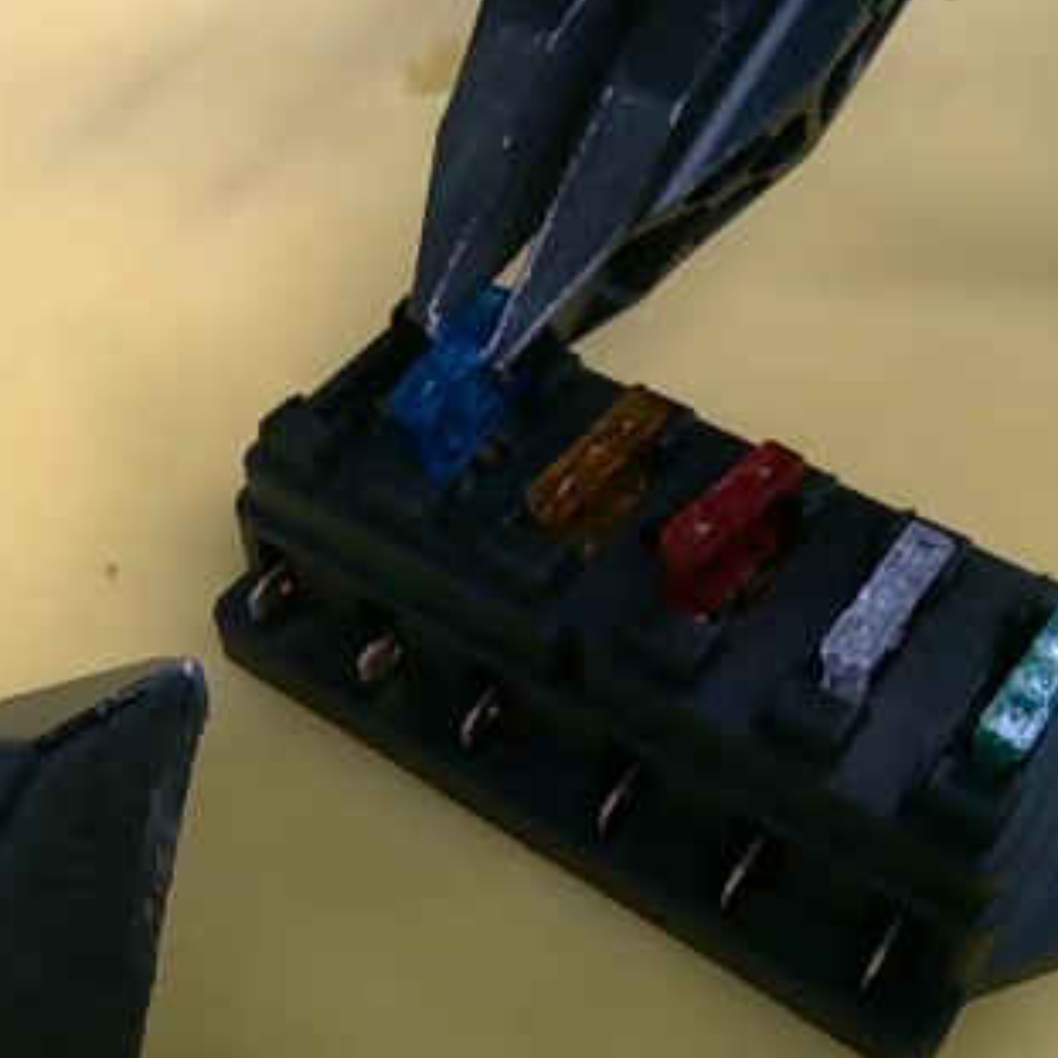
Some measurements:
- After mirroring the image top-to-bottom, is the fuse box at (x=722, y=682) on the left or right side?
- Right.
- Should I tell someone to clear more table space for the fuse box at (x=722, y=682) than for the red fuse?
- Yes.
- Comparing the fuse box at (x=722, y=682) with the red fuse, is it an error to call the fuse box at (x=722, y=682) the smaller one?
- Yes.
